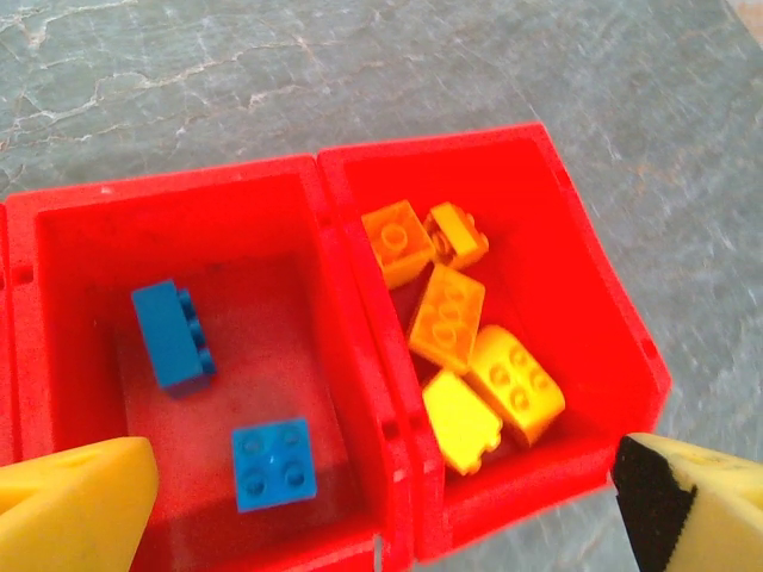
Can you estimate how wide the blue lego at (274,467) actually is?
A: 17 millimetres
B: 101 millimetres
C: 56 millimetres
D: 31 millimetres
D
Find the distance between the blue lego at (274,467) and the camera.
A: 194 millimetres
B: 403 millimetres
A
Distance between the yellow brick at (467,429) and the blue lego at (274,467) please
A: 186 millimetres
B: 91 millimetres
B
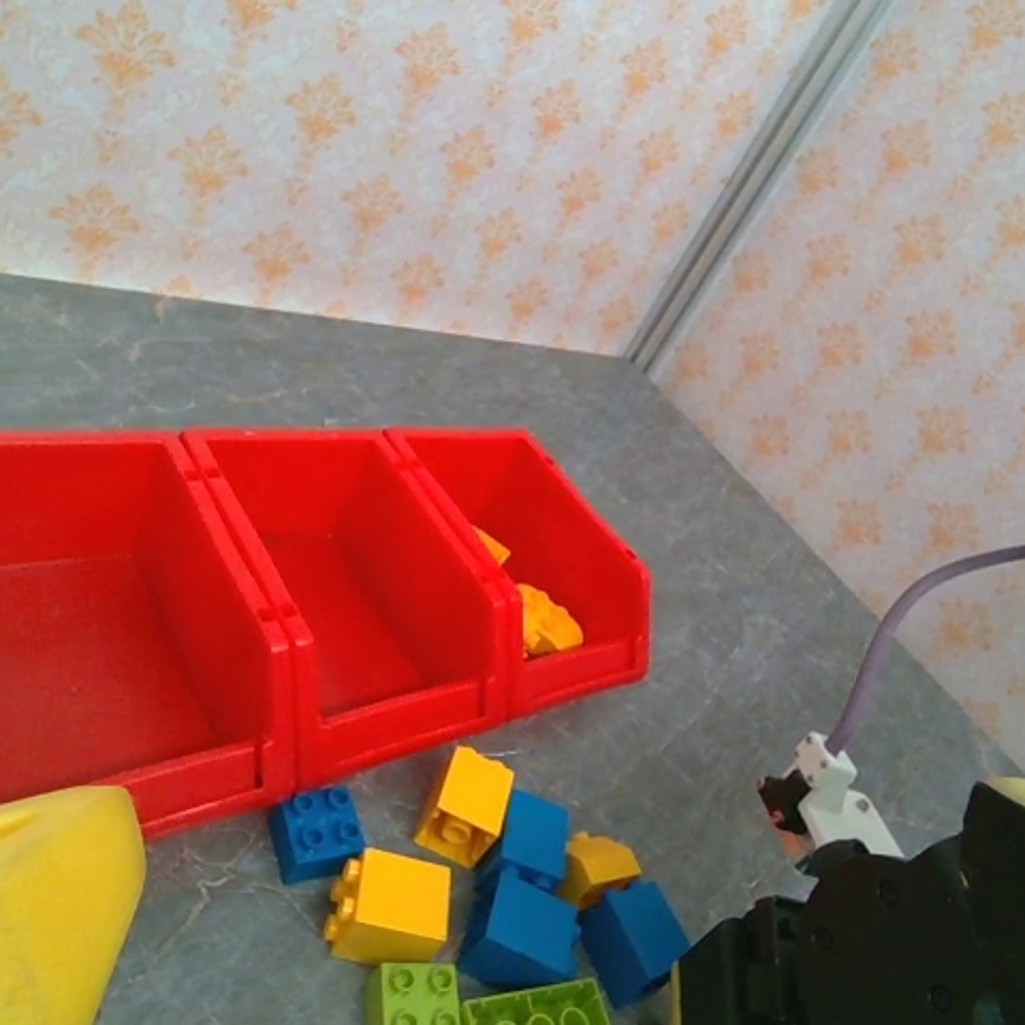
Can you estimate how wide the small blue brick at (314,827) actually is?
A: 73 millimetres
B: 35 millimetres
B
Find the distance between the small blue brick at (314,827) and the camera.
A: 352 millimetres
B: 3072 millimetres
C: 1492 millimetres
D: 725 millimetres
A
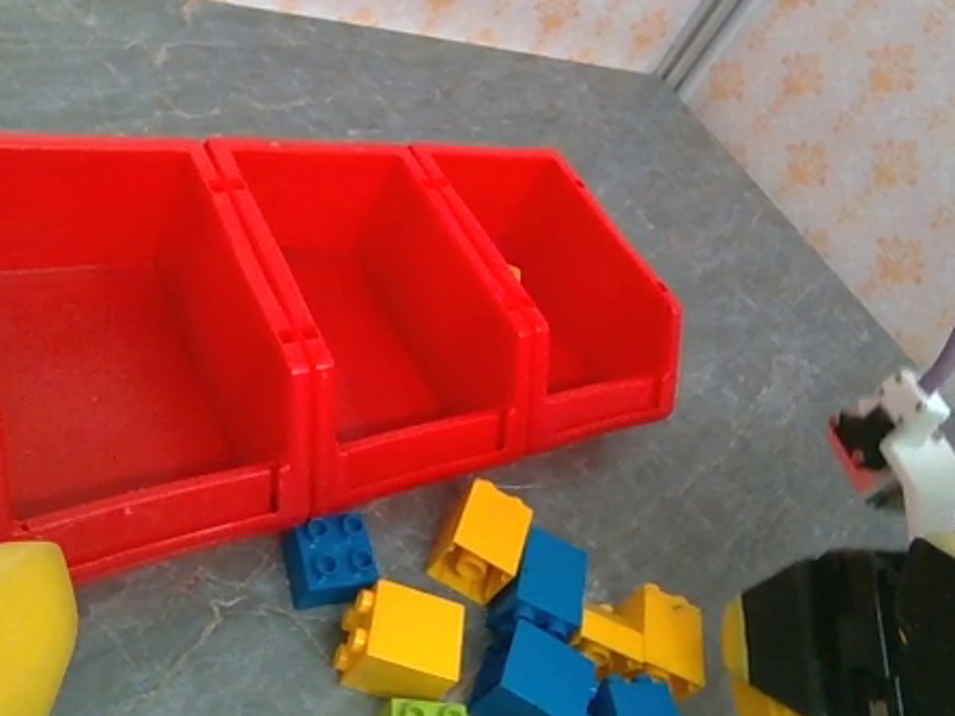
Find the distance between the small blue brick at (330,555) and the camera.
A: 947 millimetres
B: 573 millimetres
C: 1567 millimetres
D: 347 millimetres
D
